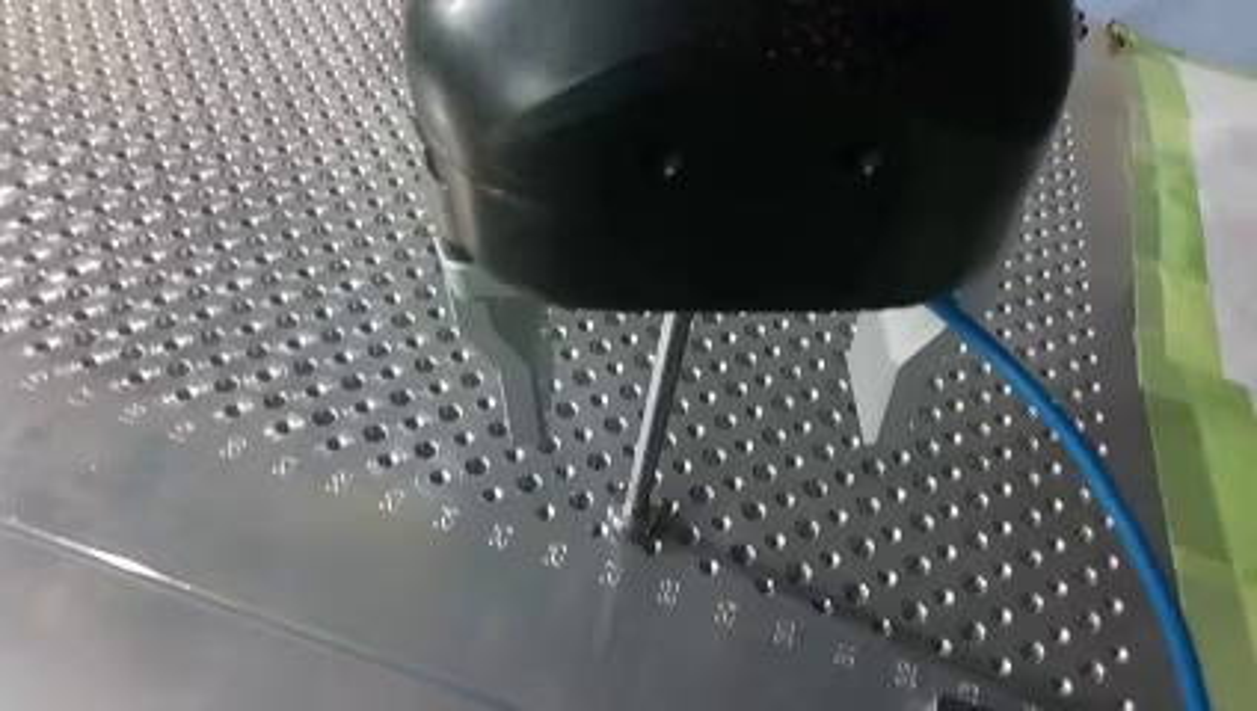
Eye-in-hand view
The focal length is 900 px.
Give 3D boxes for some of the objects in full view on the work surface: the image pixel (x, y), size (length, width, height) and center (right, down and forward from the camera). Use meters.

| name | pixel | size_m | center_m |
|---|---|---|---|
| silver metal rod | [674, 327] | [0.010, 0.006, 0.095] | [0.008, 0.025, 0.282] |

